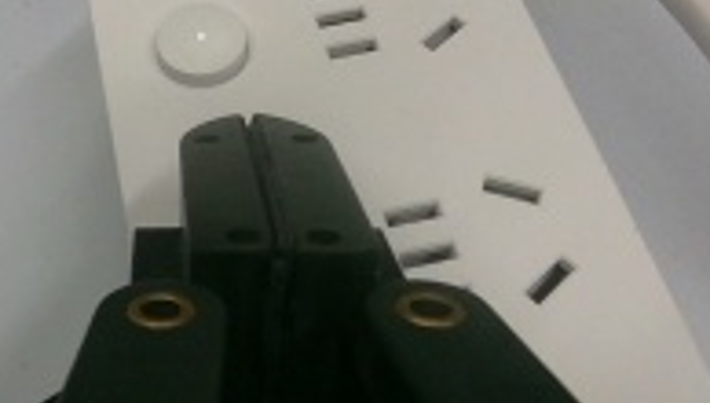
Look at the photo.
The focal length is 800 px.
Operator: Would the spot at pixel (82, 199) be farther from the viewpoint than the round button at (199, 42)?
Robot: Yep
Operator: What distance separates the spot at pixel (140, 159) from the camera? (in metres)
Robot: About 0.118m
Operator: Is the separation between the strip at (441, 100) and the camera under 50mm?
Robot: Nope
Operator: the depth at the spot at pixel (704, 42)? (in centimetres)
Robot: About 14.6cm
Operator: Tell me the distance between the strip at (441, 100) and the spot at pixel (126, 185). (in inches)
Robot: About 2.0in
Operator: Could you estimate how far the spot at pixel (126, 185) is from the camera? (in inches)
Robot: About 4.3in
